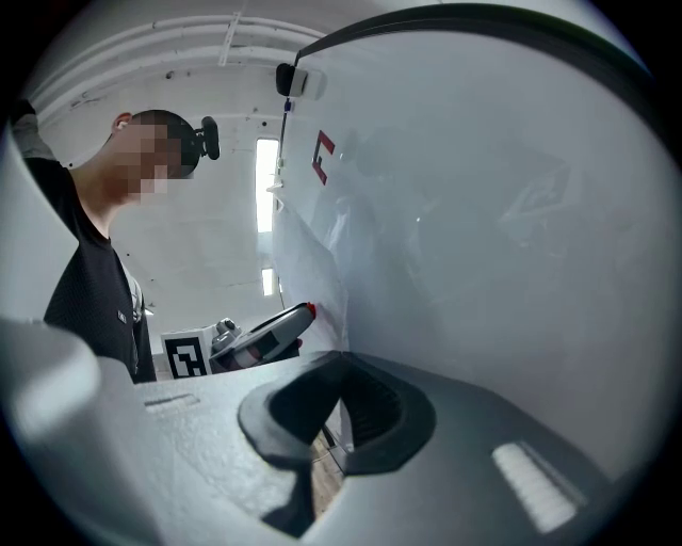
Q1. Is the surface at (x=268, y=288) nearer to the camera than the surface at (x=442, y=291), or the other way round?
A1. The surface at (x=442, y=291).

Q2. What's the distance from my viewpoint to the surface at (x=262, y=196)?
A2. 1636 millimetres.

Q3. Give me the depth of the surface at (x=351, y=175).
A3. 123 millimetres.

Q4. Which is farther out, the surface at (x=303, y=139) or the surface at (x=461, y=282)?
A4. The surface at (x=303, y=139).

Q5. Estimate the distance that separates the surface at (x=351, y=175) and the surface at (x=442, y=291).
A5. 113 millimetres.

